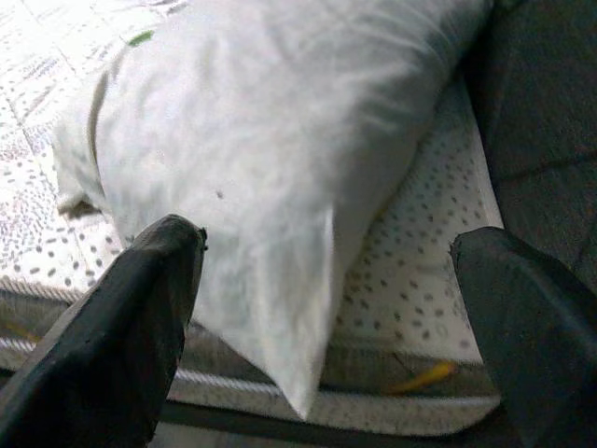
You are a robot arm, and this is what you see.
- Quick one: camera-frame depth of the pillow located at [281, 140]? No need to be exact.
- 26 centimetres
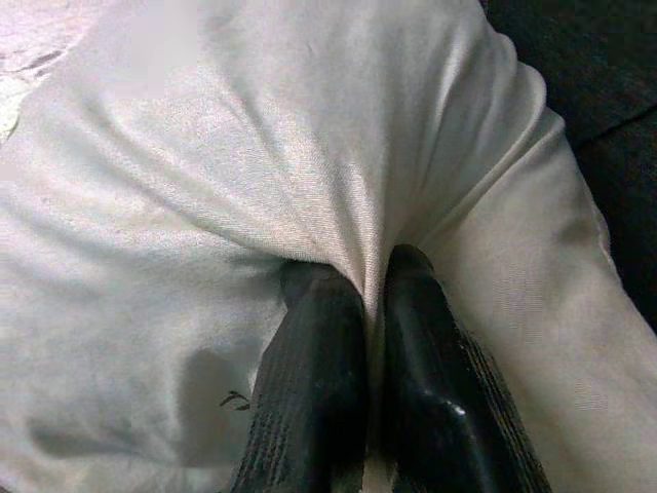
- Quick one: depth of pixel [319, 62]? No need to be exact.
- 10 centimetres
